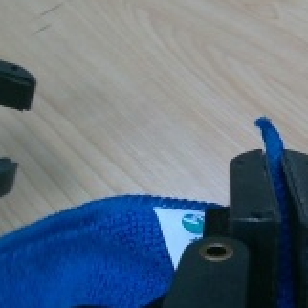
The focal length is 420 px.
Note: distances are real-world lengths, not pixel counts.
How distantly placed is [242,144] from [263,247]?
153 mm

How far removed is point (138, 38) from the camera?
1.017 ft

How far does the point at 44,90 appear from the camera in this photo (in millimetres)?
302

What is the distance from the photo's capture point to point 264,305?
0.072 m

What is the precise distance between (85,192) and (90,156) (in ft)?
0.082

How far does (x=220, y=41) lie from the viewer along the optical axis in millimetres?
283

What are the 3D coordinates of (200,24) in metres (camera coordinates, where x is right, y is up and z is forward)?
(0.034, 0.095, 0.302)

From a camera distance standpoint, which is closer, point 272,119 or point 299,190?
point 299,190

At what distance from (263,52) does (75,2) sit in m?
0.181

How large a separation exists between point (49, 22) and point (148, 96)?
0.142 metres

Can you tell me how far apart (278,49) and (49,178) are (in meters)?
0.161

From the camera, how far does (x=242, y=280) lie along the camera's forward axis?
0.060 metres

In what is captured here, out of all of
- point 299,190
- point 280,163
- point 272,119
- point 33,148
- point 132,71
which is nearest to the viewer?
point 299,190

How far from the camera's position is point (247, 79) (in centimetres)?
25.2

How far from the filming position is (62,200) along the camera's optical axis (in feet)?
0.773

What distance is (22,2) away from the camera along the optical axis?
0.394 metres

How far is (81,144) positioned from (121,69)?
6.5cm

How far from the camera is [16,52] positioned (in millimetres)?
344

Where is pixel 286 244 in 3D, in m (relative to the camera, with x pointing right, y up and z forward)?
(0.027, -0.018, 0.080)

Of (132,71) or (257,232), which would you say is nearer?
(257,232)

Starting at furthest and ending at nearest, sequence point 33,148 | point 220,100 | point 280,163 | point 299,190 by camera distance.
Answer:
point 33,148
point 220,100
point 280,163
point 299,190

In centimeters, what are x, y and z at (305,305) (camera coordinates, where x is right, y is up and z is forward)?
(2.7, -2.8, 7.2)

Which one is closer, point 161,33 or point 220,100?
point 220,100
